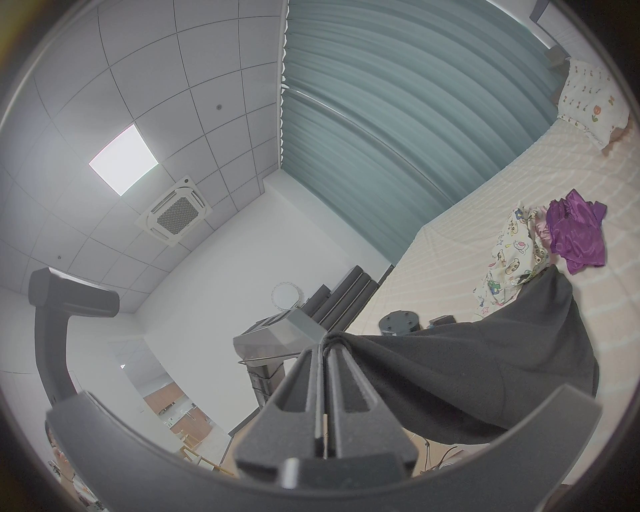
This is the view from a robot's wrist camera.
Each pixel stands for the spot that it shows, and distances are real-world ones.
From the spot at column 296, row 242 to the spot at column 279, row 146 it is 1.8m.
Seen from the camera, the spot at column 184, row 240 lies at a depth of 2.5m.
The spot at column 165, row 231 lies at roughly 2.0m from the camera.
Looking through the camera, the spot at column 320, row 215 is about 3.0m away.
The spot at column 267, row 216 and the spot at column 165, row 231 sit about 1.8m from each other.
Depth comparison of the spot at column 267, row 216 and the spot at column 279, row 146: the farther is the spot at column 267, row 216.
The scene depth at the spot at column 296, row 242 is 3.2m.
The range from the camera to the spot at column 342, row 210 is 2.9m.
